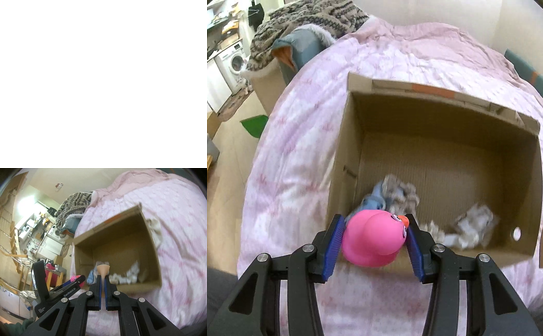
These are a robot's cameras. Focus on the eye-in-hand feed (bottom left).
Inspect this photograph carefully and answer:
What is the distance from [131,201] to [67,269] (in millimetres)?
1791

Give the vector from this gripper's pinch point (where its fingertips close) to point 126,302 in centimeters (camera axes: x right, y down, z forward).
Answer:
(2.0, 0.4, -6.7)

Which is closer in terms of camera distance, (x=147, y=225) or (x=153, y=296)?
(x=147, y=225)

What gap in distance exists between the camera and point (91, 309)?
6.5 cm

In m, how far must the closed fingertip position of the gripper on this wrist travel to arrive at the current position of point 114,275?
0.16

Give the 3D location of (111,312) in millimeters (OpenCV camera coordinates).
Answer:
(31, 198, 238)

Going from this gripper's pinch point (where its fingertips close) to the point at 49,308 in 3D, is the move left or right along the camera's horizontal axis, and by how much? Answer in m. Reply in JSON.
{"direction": "left", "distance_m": 0.103}

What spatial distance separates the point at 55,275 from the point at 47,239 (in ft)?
5.06

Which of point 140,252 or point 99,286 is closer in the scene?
point 99,286

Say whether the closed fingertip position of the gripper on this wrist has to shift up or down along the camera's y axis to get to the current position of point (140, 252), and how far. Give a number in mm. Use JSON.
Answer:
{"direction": "up", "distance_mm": 55}

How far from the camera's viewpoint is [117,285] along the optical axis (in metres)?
0.25

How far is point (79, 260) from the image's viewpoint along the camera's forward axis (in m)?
0.32

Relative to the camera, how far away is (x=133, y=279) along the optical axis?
224 millimetres

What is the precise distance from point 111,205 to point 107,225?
0.61 meters

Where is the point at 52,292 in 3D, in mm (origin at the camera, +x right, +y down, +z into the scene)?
(-107, 76, 135)

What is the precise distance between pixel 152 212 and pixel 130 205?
0.21 meters

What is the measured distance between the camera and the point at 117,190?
0.83 meters

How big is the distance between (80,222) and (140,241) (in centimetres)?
57.0

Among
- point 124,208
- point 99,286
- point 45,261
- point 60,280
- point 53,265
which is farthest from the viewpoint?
point 45,261

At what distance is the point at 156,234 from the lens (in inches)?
9.58

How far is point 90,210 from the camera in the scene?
0.74 meters

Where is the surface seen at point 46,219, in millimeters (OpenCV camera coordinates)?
(-2227, -1508, 2268)

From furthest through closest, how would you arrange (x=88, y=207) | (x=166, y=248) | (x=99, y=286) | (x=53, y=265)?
(x=53, y=265), (x=88, y=207), (x=166, y=248), (x=99, y=286)

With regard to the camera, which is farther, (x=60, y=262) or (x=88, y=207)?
(x=60, y=262)

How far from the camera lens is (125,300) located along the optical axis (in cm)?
6.6

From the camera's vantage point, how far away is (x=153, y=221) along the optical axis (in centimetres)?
23.7

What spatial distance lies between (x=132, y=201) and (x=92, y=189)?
1.21 m
